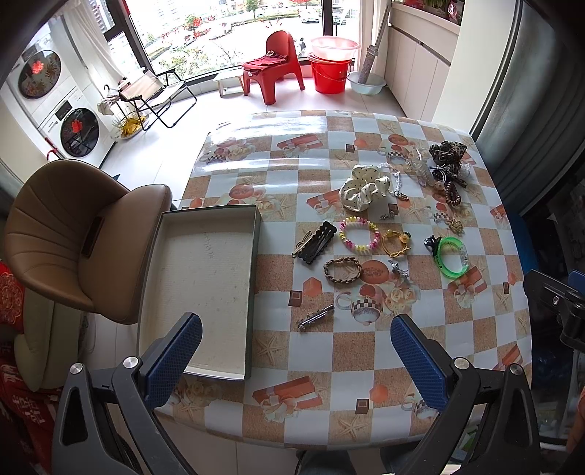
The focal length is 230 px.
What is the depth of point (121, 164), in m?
1.44
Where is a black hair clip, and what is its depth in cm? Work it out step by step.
Pixel: (317, 242)
Endpoints: (303, 260), (332, 224)
Size in pixels = sqrt((332 - 303)^2 + (260 - 224)^2) = 46 px
True size: about 8.0 cm
Depth = focal length * true size / size in pixels = 230 * 8.0 / 46 = 40.0 cm
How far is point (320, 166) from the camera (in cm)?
45.2
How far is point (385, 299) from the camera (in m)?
0.34
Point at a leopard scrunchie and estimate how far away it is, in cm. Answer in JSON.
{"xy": [448, 154], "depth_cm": 39.5}
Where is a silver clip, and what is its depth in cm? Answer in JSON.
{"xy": [315, 317], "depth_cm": 32.7}
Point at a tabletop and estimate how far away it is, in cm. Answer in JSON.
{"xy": [329, 351], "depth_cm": 31.2}
